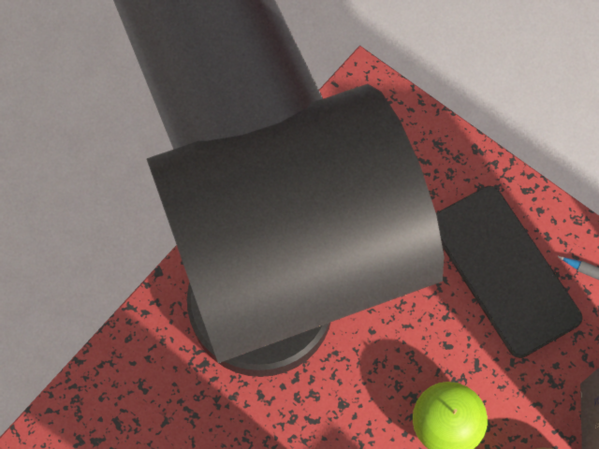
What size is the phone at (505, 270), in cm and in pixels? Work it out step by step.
True size: about 15.5 cm
Edges: (460, 199), (551, 342)
Size in the image = sqrt((551 - 460)^2 + (342 - 199)^2) = 169 px
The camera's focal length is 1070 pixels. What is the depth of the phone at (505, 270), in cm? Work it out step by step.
Depth = focal length * true size / size in the image = 1070 * 15.5 / 169 = 98.1 cm
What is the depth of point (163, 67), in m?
0.504
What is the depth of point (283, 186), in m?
0.446
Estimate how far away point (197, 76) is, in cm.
48.9
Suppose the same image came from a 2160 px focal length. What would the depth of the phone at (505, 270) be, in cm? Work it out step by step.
Depth = focal length * true size / size in the image = 2160 * 15.5 / 169 = 198.1 cm
